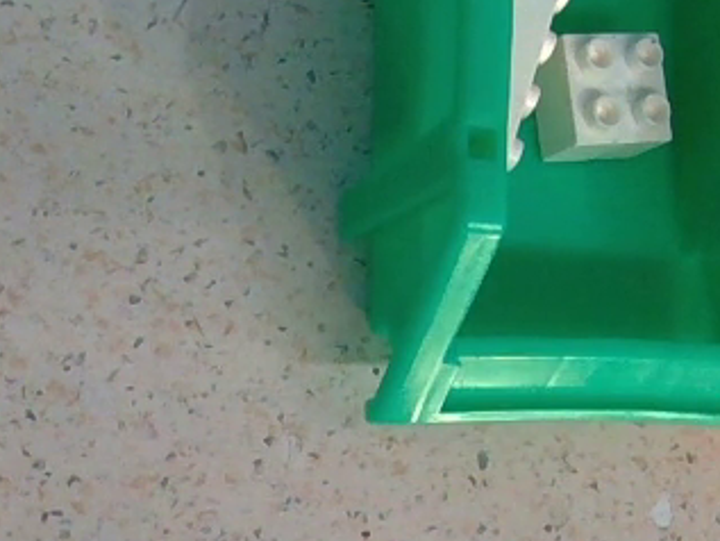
viewer distance to the spot at pixel (498, 98):
18.7 centimetres.
farther of the spot at pixel (564, 219) and the spot at pixel (76, 426):
The spot at pixel (564, 219).
the spot at pixel (323, 462) depth (from camera):
24.1 centimetres.
depth reading for the spot at pixel (394, 278):
22.8 centimetres.
the spot at pixel (652, 526) observed depth:
27.5 centimetres.
